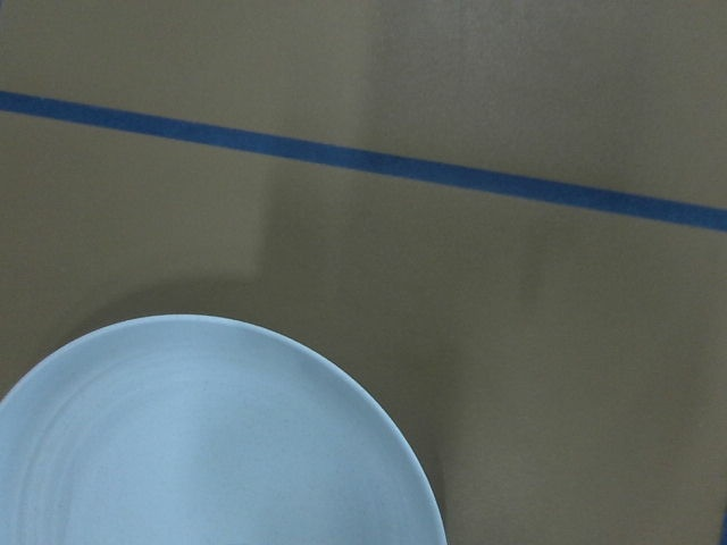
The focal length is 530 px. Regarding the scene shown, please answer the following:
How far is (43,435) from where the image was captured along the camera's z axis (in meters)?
0.249

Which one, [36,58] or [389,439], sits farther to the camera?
[36,58]

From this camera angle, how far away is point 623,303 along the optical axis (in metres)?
0.238

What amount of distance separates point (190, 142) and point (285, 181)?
5.1 cm

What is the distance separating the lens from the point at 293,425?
0.245 m

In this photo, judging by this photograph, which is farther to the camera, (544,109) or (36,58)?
(36,58)

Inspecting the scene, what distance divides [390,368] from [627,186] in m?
0.136

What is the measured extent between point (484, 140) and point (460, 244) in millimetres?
49

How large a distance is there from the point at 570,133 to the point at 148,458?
251mm

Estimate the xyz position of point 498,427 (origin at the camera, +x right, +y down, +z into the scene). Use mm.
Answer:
(62, 73, 244)

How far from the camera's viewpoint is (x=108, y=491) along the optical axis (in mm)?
254

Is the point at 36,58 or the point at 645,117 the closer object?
the point at 645,117

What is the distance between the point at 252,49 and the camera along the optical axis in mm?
252

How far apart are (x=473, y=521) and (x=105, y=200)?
23.5 centimetres

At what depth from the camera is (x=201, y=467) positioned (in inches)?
9.89

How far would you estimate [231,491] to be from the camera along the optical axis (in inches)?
9.83

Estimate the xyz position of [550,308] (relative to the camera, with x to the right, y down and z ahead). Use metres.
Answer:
(0.085, 0.017, 0.241)

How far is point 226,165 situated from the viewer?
25.3cm

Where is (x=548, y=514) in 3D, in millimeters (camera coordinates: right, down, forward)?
(84, 113, 242)

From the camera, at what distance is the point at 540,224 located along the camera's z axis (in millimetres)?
240
